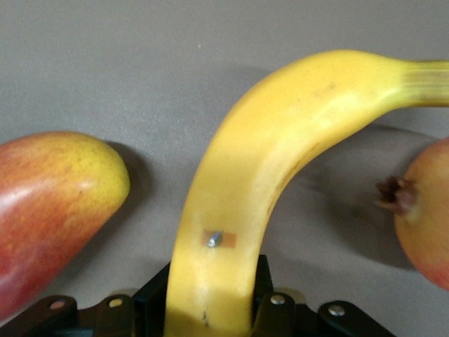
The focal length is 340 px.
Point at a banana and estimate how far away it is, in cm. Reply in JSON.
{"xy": [324, 97], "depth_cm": 12.1}
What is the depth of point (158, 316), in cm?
12.1
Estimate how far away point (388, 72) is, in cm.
12.5
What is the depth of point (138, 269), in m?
0.186
